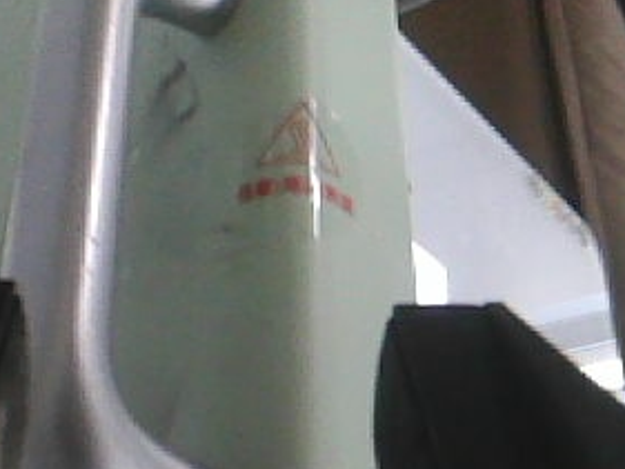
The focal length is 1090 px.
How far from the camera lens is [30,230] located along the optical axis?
17.2 cm

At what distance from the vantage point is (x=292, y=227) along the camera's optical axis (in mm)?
196

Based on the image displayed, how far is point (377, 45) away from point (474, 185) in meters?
0.710

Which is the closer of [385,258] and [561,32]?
[385,258]

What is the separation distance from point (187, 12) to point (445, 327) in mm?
126

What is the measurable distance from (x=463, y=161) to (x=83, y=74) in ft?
2.501

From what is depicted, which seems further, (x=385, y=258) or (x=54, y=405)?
(x=385, y=258)

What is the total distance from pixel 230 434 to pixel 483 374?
8.9 cm

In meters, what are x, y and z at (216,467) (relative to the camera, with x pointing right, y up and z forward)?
(-0.016, -0.037, 0.181)

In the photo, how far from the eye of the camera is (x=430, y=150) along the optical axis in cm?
86.8

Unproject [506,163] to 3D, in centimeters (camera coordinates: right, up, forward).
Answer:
(17.6, 6.6, 101.5)

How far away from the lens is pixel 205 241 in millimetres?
202

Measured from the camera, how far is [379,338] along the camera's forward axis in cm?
19.5

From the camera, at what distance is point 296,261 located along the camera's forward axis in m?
0.193

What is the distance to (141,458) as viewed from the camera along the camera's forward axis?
0.166m

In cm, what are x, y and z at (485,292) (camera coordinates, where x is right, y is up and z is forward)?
(13.5, -4.4, 88.2)

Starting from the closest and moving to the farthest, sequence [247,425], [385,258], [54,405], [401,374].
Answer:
[401,374] → [54,405] → [247,425] → [385,258]

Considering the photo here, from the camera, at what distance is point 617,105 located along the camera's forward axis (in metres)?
1.734

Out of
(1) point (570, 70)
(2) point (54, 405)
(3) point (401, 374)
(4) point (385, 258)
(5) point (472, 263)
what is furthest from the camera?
(1) point (570, 70)

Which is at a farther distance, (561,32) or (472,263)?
(561,32)

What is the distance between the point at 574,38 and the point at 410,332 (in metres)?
1.738

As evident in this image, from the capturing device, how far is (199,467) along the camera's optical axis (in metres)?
0.177
